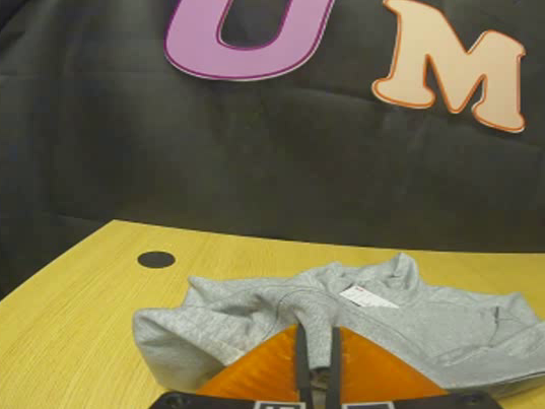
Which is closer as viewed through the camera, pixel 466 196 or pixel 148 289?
pixel 148 289

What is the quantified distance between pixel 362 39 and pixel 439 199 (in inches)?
14.12

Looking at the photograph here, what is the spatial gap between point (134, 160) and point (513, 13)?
0.802 meters

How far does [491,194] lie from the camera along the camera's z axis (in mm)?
551

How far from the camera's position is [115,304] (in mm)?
349

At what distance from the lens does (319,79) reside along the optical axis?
0.458 metres

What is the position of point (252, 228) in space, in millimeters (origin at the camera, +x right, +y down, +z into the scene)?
(-36, 48, 566)

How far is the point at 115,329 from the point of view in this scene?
1.000 feet

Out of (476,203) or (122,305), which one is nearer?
(122,305)

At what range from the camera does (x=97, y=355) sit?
0.846ft

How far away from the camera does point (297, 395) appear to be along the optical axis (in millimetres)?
80

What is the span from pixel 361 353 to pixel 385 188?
0.477m

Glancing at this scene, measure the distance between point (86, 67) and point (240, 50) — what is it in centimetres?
26.8

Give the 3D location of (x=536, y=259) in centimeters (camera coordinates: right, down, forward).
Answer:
(62.3, 15.0, 57.6)

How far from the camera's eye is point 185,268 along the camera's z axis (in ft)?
1.491

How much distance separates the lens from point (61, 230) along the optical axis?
21.69 inches

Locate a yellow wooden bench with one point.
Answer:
[62, 344]

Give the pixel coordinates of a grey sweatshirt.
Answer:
(387,324)
